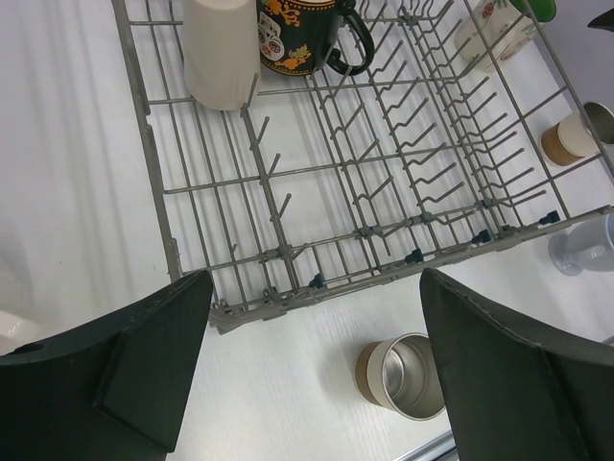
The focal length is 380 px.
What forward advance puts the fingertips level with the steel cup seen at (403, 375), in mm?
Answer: Along the tool axis, the steel cup seen at (403, 375) sits beyond the tool tip by 63 mm.
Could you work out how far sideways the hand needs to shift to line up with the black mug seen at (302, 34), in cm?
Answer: Laterally, the black mug seen at (302, 34) lies away from the gripper tips by 1.4 cm to the left.
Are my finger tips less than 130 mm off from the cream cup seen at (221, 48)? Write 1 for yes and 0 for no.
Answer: 0
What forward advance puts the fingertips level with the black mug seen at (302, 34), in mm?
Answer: Along the tool axis, the black mug seen at (302, 34) sits beyond the tool tip by 337 mm.
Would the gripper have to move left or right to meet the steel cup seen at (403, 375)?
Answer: To line up with the steel cup seen at (403, 375), the gripper must shift right.
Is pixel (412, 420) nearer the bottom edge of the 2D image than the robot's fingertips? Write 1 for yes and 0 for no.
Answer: 1.
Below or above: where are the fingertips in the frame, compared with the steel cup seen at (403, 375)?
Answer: The fingertips appear above the steel cup seen at (403, 375) in the frame.
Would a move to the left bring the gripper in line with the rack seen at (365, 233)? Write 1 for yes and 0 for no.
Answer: 0
